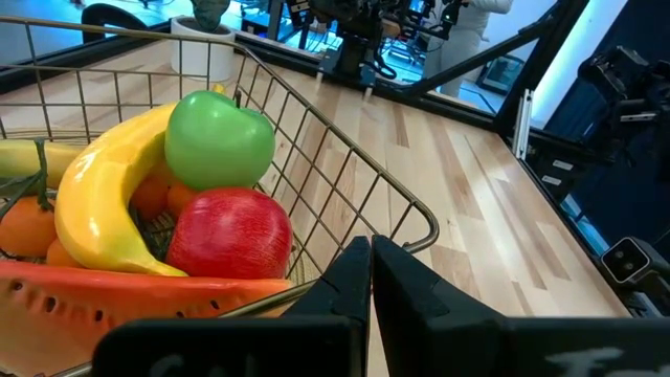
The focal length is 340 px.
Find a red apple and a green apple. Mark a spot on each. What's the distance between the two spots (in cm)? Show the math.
Red apple: at (231, 236), depth ≈ 20.0 cm
Green apple: at (218, 141), depth ≈ 23.1 cm
Gap in the image plane ≈ 6.3 cm
Depth gap = 23.1 - 20.0 = 3.1 cm
Total distance = √(gap in the image plane² + depth gap²) = √(6.3² + 3.1²) = 7.0 cm
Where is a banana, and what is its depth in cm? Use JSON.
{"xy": [99, 199], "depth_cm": 19.1}
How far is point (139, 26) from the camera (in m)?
0.594
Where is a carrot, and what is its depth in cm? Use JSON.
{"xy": [137, 298], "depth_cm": 16.1}
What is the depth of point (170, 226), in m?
0.270
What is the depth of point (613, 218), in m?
2.296
